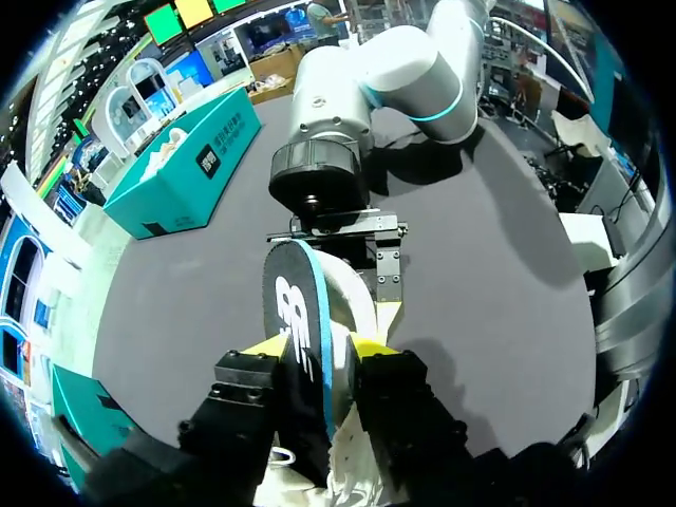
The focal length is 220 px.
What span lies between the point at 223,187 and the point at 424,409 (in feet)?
1.532

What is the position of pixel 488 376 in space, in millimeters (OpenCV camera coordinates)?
(159, 124, 156)

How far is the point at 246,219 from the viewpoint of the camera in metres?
0.345

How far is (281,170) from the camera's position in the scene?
141mm

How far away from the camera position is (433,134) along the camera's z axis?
248mm

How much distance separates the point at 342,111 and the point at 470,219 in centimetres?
20.7

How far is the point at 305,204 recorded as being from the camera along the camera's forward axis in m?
0.160

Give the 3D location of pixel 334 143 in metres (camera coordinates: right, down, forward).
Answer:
(0.003, -0.076, 0.143)

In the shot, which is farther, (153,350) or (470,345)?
(153,350)

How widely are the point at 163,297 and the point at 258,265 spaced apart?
0.203 metres

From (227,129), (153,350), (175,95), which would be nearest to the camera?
(153,350)

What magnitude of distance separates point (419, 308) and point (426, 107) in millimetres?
225

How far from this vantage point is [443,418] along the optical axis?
0.052m

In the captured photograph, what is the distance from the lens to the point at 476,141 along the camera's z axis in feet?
1.085

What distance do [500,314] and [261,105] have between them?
2.992 feet

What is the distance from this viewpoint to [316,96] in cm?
19.6

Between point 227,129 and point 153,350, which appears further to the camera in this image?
point 227,129

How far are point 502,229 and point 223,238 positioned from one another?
1.362 feet

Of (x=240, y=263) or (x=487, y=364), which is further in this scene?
(x=240, y=263)

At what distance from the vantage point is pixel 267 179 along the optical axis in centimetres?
38.9

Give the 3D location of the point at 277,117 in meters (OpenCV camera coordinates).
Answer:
(-0.154, -0.394, 0.556)

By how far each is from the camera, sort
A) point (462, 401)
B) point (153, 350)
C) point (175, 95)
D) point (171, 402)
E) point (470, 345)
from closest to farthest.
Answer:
point (462, 401), point (470, 345), point (171, 402), point (153, 350), point (175, 95)

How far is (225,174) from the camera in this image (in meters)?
0.409
